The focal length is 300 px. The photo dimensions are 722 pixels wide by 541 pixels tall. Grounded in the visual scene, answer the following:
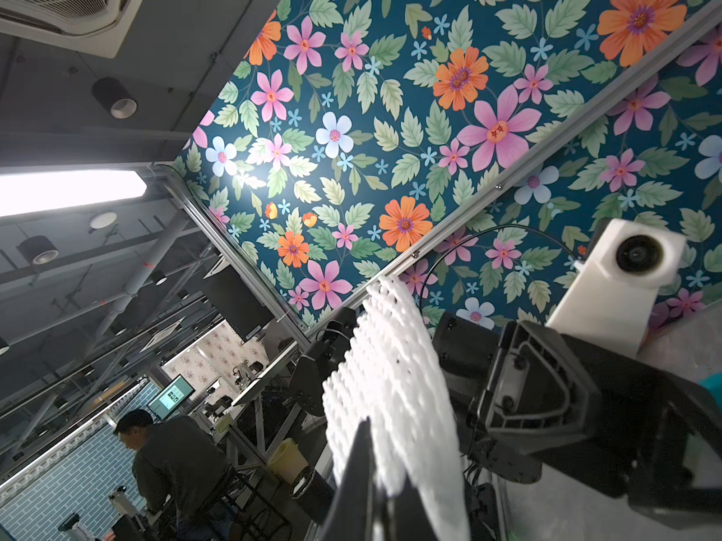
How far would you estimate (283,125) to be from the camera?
0.667 meters

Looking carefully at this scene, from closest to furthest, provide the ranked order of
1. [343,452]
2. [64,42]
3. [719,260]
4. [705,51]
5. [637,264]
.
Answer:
[343,452], [637,264], [705,51], [719,260], [64,42]

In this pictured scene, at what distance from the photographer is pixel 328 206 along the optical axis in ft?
2.324

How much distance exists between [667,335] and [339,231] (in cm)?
66.5

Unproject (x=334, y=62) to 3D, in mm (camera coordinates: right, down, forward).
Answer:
(-52, -388, 598)

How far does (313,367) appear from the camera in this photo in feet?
1.175

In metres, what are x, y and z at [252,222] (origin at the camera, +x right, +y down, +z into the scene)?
(-0.272, -0.115, 0.772)

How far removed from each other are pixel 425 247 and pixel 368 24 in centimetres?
41.8

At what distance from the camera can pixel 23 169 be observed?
51.2cm

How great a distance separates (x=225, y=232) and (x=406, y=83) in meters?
0.553

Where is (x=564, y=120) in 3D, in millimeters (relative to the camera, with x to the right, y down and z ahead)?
(371, -256, 536)

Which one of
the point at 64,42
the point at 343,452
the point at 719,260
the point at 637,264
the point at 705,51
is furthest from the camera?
the point at 64,42

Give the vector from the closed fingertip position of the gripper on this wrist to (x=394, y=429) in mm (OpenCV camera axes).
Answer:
(7, -4, -4)

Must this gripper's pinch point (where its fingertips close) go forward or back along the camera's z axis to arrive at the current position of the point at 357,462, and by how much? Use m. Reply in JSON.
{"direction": "back", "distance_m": 0.022}

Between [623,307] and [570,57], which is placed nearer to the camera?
[623,307]

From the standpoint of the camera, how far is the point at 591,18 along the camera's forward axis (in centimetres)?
48.0

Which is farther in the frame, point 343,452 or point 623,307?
point 623,307

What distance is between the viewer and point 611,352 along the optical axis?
0.172 meters

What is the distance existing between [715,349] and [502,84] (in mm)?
538

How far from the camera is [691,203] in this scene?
1.738ft

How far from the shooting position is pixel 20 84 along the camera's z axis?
192.3 cm

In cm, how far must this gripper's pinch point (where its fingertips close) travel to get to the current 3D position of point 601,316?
17.0

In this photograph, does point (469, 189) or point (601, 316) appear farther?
point (469, 189)

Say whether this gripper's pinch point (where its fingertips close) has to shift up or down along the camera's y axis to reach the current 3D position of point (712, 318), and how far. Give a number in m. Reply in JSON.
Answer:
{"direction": "down", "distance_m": 0.028}

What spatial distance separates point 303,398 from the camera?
0.398m

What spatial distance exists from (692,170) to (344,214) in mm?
655

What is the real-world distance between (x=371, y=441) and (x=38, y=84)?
10.014 feet
